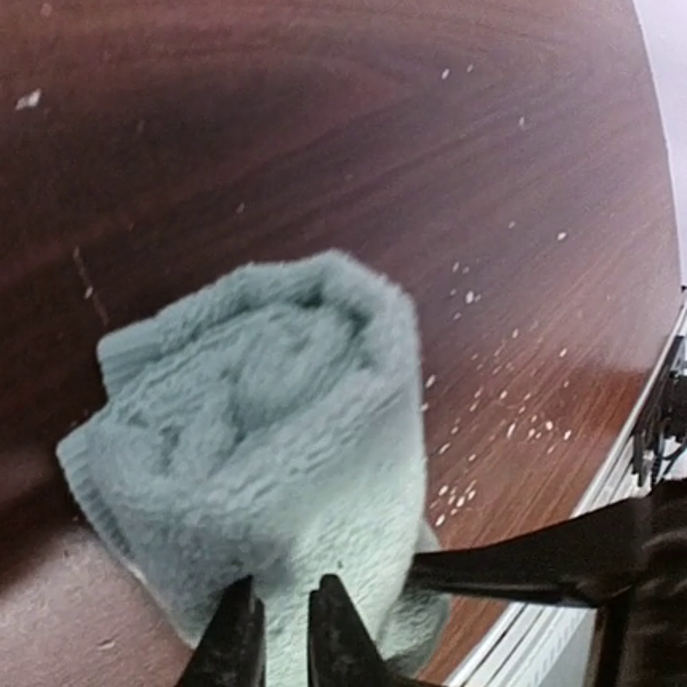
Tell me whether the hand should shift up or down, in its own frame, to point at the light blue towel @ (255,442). up
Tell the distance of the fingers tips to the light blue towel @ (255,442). 3.5 cm
